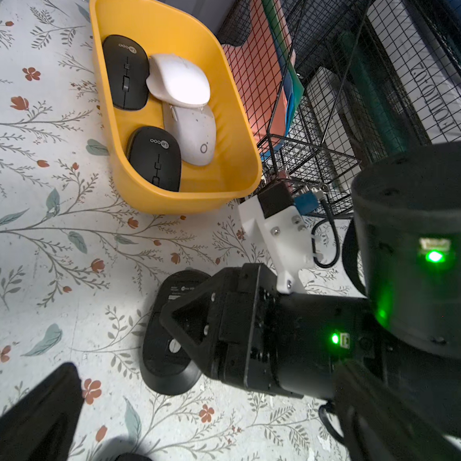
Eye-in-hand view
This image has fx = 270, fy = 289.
- From the fingertips, how far forward (along the gripper axis) is the storage box at x=236, y=123, in cm?
- 27 centimetres
- how far to strafe and how far to raise or lower to aim at the storage box at x=236, y=123
I need it in cm.
- right by 4 centimetres, up by 5 centimetres
